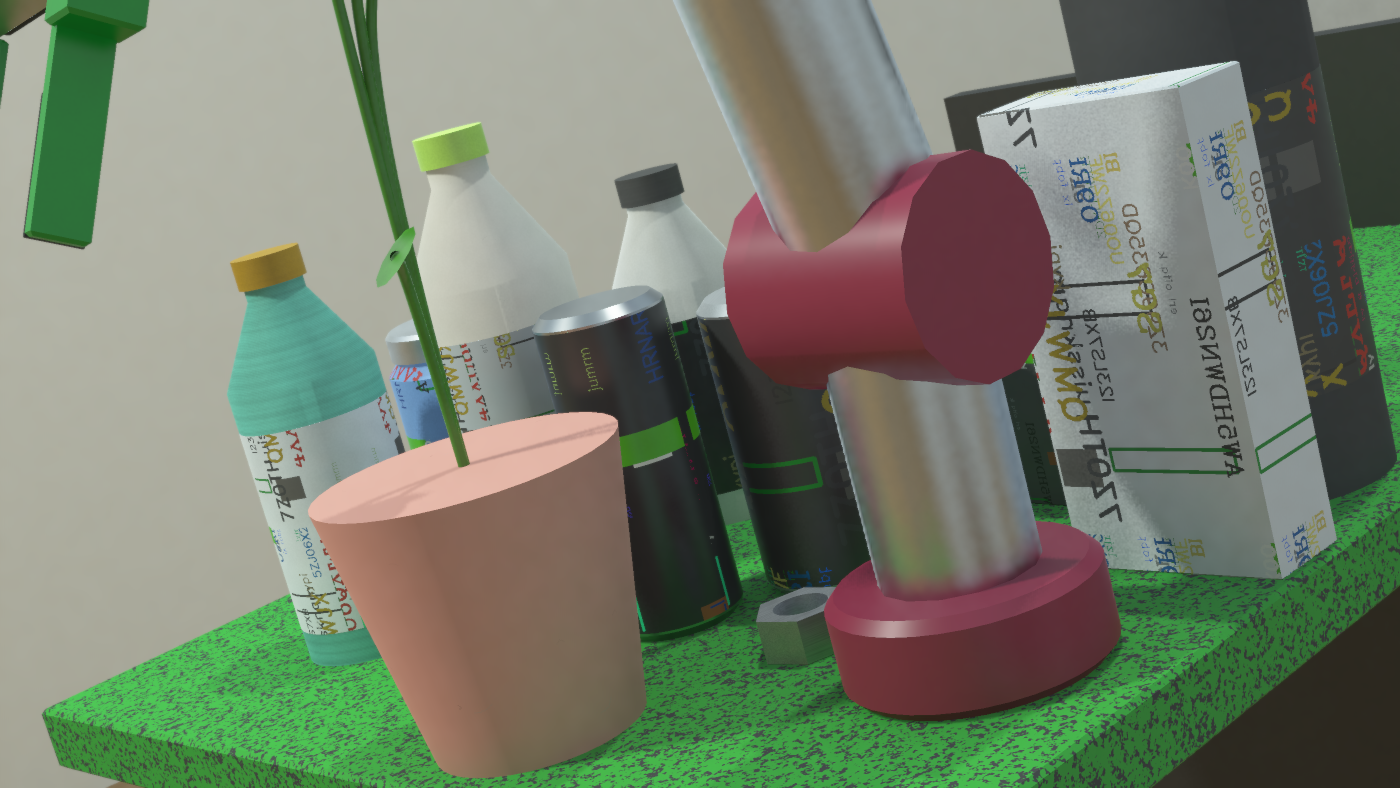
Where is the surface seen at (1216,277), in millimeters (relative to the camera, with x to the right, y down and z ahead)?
(170, -38, 674)

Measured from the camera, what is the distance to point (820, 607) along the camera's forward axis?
2.431 feet

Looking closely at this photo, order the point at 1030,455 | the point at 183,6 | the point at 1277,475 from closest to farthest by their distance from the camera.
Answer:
the point at 1277,475, the point at 1030,455, the point at 183,6

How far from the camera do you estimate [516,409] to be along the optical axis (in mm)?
849

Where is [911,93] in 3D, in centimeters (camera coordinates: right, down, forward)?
(44.8, -63.7, 432.9)

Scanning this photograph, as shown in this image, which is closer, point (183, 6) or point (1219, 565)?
point (1219, 565)

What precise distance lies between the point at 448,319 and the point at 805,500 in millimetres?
170

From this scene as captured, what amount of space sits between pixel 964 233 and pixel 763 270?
0.220 feet

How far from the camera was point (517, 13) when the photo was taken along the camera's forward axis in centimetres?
384.6

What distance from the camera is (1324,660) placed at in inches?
52.14

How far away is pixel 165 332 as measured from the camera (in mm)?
3528

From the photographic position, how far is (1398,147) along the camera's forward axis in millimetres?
1170

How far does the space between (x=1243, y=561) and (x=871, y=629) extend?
0.142 meters

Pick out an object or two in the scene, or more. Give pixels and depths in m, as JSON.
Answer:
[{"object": "nut", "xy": [795, 627], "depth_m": 0.734}, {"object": "box", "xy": [1168, 327], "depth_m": 0.695}]

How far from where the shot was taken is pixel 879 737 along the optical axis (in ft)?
2.151

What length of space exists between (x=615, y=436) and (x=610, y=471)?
14mm

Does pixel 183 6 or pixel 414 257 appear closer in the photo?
pixel 414 257

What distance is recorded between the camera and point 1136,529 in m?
0.735
